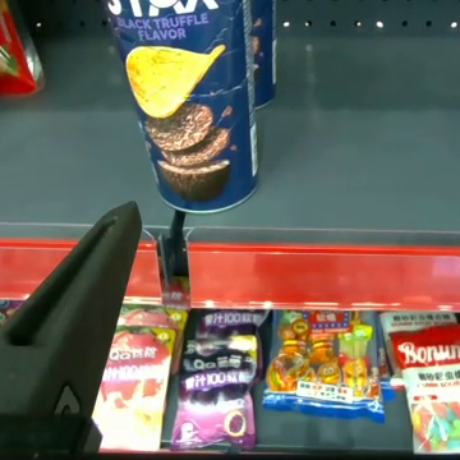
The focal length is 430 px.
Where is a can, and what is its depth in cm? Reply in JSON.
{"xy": [180, 37], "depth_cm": 18.7}
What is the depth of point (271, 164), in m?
0.29
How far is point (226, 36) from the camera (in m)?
0.19
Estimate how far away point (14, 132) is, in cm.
33.0
